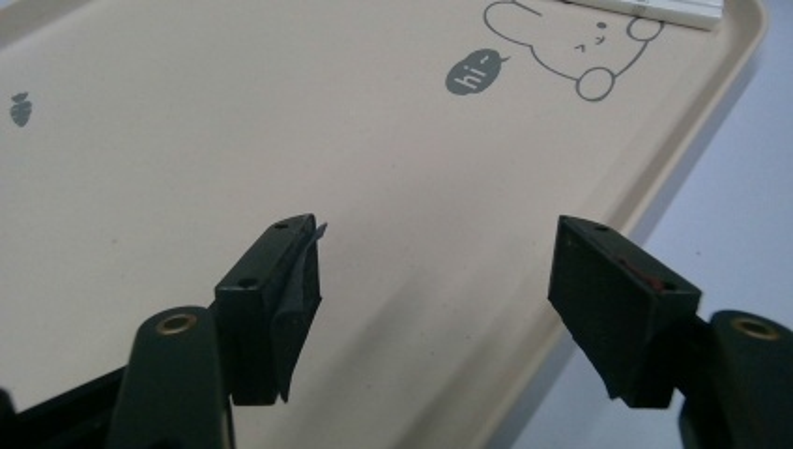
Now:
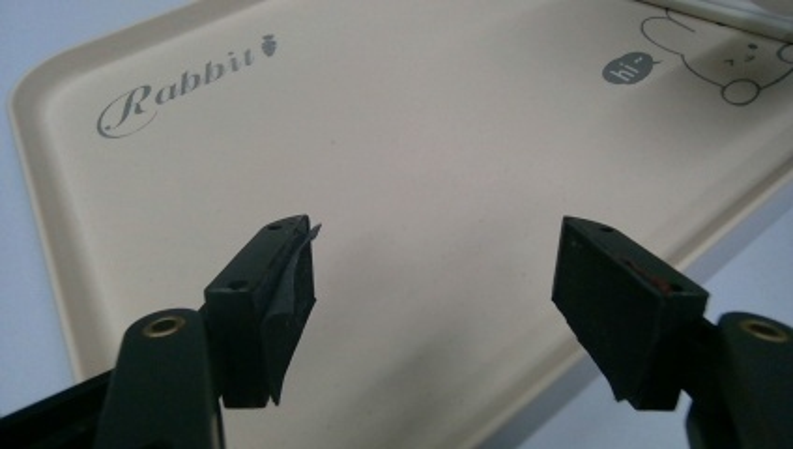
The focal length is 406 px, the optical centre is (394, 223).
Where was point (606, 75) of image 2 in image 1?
[450, 85]
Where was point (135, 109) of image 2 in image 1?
out of view
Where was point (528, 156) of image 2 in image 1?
[365, 213]
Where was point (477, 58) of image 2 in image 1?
[298, 88]
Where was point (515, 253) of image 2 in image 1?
[357, 356]
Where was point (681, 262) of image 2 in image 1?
[551, 329]
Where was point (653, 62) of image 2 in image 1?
[501, 60]
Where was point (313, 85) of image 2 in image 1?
[89, 160]
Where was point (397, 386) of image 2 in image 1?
out of view
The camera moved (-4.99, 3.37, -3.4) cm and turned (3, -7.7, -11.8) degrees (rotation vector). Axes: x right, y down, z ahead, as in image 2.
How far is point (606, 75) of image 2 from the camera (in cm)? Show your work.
In image 1: (450, 85)
Lens distortion: small
Corrected for the turn = (450, 85) rotated by (-3, 7.7, 11.8) degrees = (531, 124)
Shift in x = 531 − 606 = -75 px
Pixels from centre = 531 − 394 = 137 px
Depth = (focal length × move right − pixels from centre × move ahead) ÷ shift = (406 × (-4.99) − 137 × (-3.4)) ÷ (-75) = (-2025.94 − (-465.8)) ÷ (-75) = -1560.14 ÷ (-75) = 20.8 cm
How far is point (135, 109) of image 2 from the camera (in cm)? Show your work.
In image 1: out of view, so can't triangulate
Depth ≈ 20.6 cm
